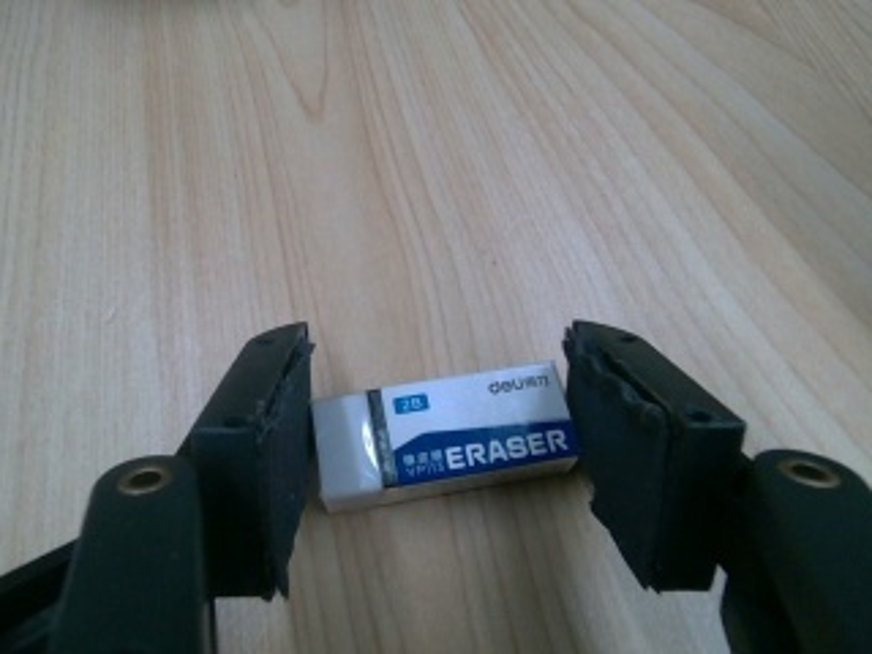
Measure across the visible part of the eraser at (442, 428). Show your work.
Real size ≈ 1.9 cm
Endpoints: (434, 378), (454, 491)
Size in pixels = sqrt((454 - 434)^2 + (491 - 378)^2) = 115 px
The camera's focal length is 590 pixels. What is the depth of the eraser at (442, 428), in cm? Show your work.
Distance from the camera = focal length * real size / size in pixels = 590 * 1.9 / 115 = 9.7 cm
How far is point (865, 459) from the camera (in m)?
0.107
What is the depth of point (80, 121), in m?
0.152
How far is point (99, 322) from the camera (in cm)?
12.2
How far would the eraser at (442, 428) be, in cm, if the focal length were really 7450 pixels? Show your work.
Distance from the camera = focal length * real size / size in pixels = 7450 * 1.9 / 115 = 123.1 cm
